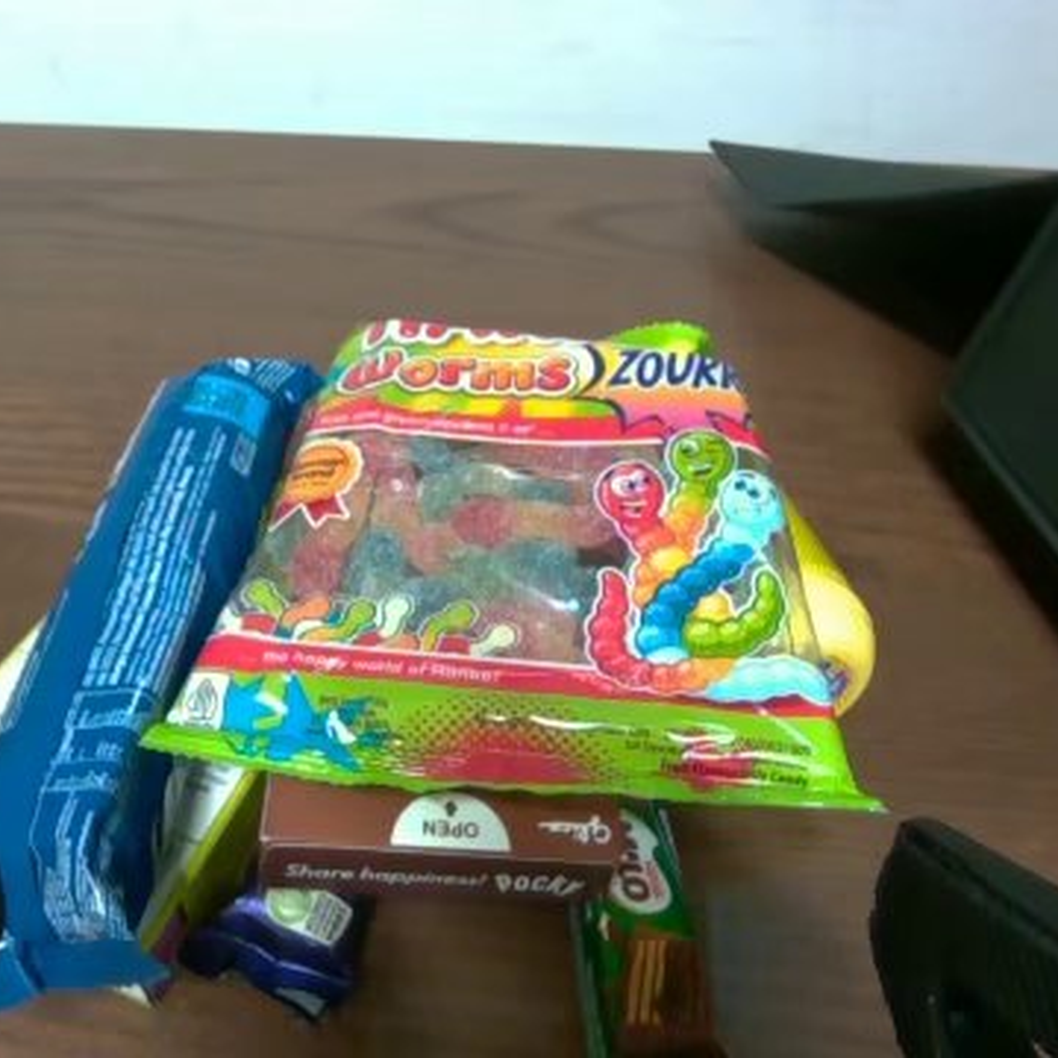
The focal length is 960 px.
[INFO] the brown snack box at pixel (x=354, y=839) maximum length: 7.3 centimeters
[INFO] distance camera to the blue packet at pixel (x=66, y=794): 18.2 centimeters
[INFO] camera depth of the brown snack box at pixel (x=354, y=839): 19.1 centimeters
